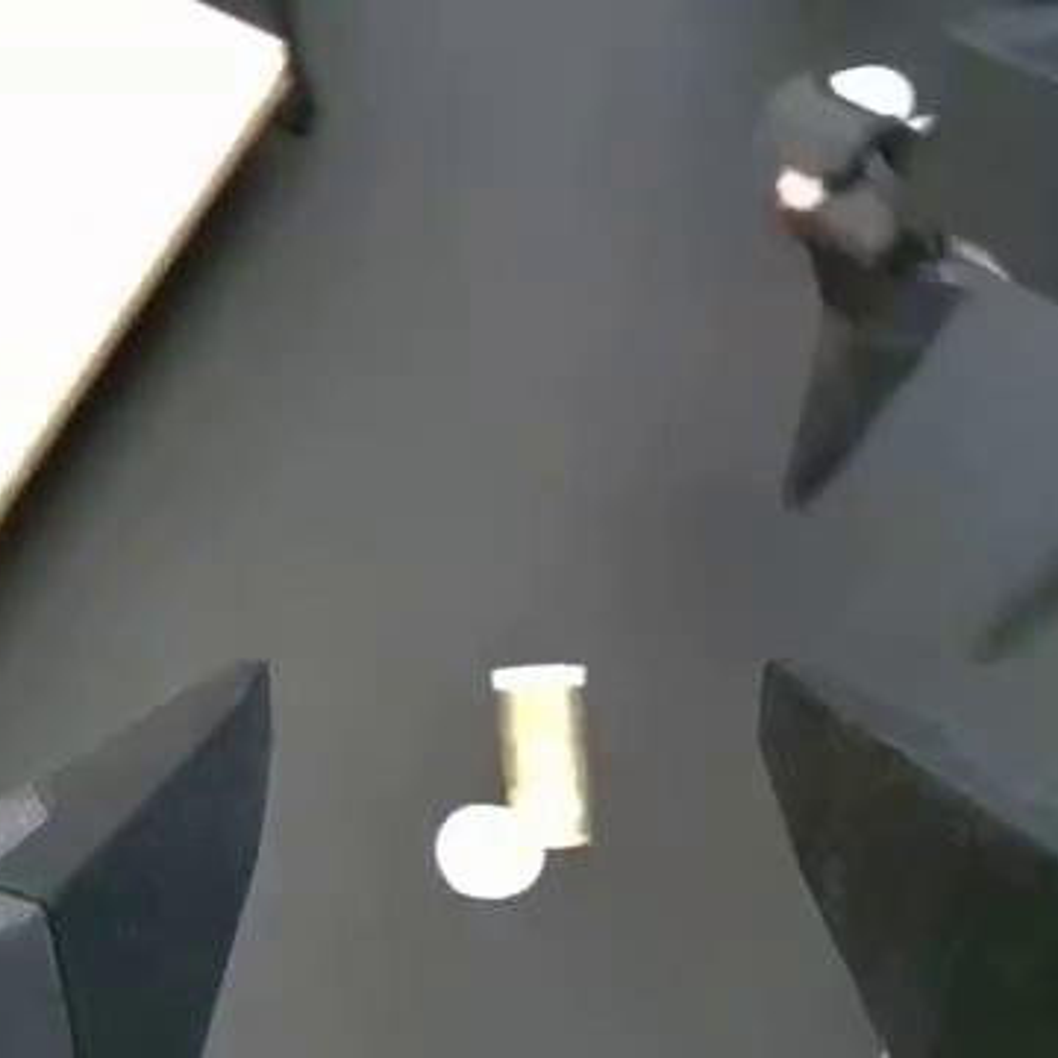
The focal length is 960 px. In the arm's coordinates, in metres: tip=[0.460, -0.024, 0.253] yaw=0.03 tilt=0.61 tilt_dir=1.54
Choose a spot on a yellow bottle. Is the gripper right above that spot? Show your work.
Yellow bottle: at (542, 747)
Spot straight below the gripper: (434, 765)
Offset right in the picture ≈ 0.040 m
Offset up in the picture ≈ 0.007 m
Picture right, in the arm's axes = (cos(yaw), sin(yaw)) = (cos(0.03), sin(0.03)) = (1.000, 0.030)
Picture up, in the arm's axes = (-sin(yaw), cos(yaw)) = (-0.030, 1.000)
Move = offset right · picture right + offset up · picture up = 0.040 · (1.000, 0.030) + 0.007 · (-0.030, 1.000) = (0.040, 0.008) m
Goal = tip + move = (0.460, -0.024) + (0.040, 0.008) = (0.500, -0.016) m
Length of the move = √(0.040² + 0.008²) = 0.041 m
Lined up (within 0.02 m)? 0.041 ≥ 0.02, so no
